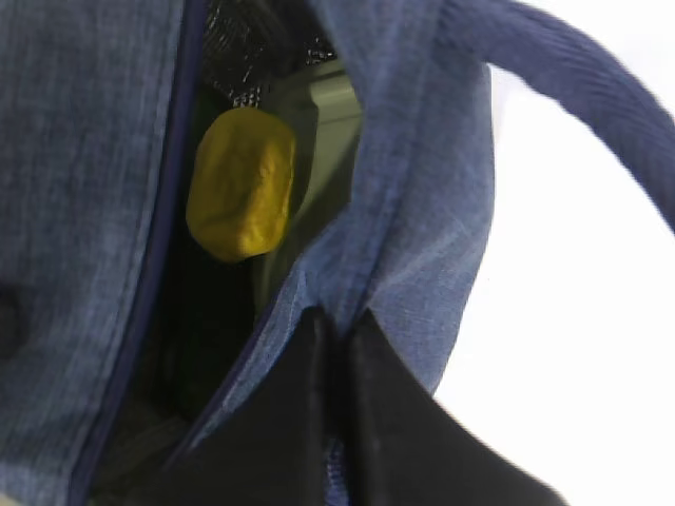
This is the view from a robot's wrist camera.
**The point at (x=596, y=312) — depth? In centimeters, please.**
about 30.6 centimeters

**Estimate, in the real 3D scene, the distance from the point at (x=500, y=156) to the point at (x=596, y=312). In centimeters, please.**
about 10.8 centimeters

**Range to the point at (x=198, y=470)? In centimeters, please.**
about 6.2 centimeters

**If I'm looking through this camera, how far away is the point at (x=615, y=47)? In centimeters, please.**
about 31.0 centimeters

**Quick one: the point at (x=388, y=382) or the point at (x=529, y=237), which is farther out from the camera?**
the point at (x=529, y=237)

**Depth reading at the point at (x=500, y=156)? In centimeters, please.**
about 31.5 centimeters

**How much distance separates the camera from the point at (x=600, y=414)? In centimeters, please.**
about 30.4 centimeters

